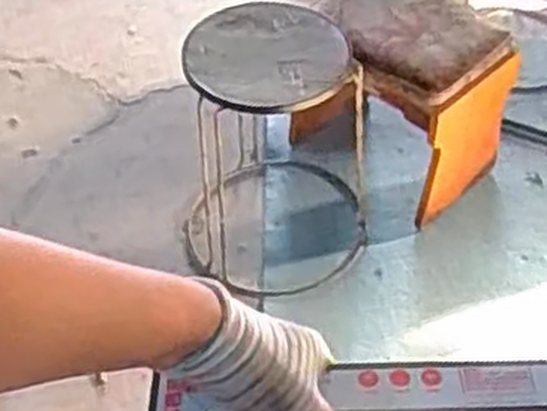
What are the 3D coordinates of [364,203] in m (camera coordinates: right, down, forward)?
(0.178, -0.004, 1.834)

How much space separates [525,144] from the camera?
6.573 feet

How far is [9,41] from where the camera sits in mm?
2375

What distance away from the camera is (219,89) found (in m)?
1.554

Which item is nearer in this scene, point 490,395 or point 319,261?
point 490,395

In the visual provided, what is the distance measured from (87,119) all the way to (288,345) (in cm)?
160.4

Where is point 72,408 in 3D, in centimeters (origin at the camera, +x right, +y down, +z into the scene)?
(-34.4, 34.9, 165.4)

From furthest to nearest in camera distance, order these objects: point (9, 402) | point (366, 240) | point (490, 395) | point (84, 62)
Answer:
point (84, 62), point (366, 240), point (9, 402), point (490, 395)

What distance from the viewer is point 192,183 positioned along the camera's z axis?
6.442 feet

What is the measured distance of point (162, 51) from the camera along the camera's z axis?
230.8 cm

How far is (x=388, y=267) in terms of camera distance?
1.821 meters

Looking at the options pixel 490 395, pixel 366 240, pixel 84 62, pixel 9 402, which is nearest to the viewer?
pixel 490 395

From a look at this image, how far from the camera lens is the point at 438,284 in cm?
179.5

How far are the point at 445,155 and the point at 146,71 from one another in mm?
850

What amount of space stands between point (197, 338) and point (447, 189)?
4.464ft

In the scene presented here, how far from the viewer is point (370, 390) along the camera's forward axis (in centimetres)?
59.2

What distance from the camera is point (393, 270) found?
71.40 inches

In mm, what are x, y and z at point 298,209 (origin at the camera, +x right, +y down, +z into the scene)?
(53, 8, 1926)

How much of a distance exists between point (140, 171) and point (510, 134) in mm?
790

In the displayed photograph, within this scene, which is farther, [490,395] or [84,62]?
[84,62]

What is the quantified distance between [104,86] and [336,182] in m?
0.638

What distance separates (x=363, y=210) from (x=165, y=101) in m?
0.554
